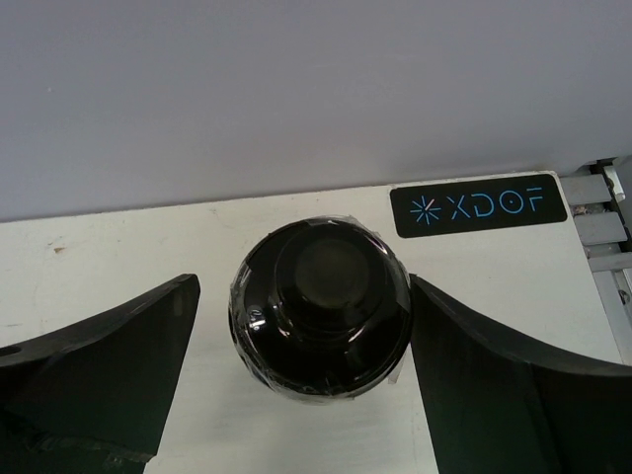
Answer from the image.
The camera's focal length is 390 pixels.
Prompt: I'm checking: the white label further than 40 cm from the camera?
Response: can't see any white label

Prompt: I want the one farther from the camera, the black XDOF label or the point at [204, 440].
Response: the black XDOF label

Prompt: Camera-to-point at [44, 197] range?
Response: 22.6 cm

